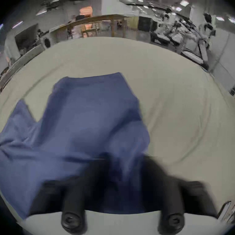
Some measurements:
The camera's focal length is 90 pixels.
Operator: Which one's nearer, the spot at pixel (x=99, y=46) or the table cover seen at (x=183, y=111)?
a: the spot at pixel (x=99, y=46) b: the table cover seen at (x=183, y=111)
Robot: b
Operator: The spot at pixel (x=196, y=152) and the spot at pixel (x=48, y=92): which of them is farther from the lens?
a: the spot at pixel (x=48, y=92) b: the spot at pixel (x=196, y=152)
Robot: a
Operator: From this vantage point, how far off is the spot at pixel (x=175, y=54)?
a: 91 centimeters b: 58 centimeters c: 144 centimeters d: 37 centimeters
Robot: d
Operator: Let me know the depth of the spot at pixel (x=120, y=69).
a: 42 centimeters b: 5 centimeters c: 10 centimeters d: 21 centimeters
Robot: d
